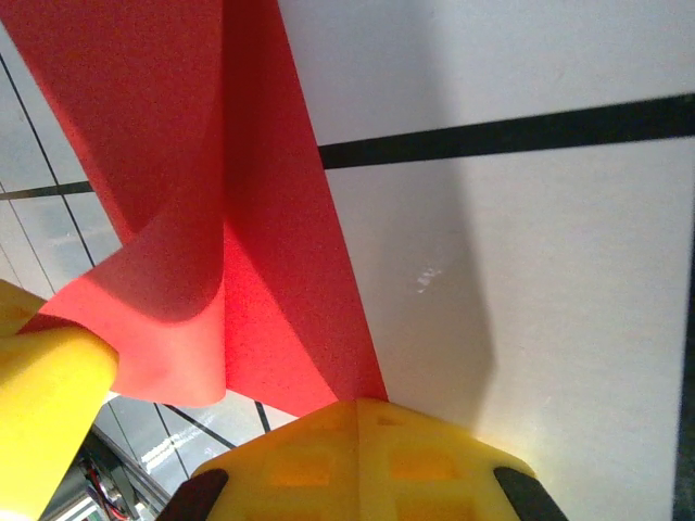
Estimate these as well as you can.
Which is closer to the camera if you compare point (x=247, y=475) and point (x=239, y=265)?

Point (x=247, y=475).

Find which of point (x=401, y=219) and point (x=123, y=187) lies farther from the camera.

Point (x=123, y=187).

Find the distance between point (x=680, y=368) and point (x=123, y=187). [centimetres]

13.3 cm.

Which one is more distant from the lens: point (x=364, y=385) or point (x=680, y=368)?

Point (x=364, y=385).

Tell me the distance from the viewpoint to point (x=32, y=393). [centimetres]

8.0 cm.

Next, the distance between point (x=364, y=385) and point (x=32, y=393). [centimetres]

6.4 cm.

